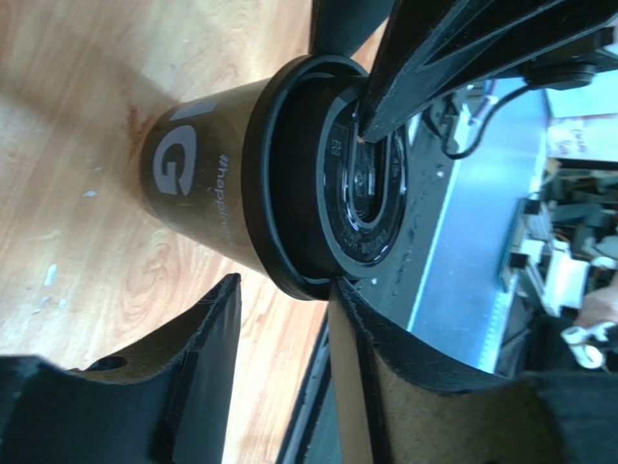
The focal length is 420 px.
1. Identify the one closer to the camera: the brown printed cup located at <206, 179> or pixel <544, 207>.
The brown printed cup located at <206, 179>
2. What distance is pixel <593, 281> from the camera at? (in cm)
98.8 cm
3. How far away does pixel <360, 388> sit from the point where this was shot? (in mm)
79 mm
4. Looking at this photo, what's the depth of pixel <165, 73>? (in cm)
19.7 cm
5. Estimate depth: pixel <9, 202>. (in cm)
15.3 cm
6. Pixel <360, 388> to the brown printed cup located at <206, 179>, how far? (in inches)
3.6 in
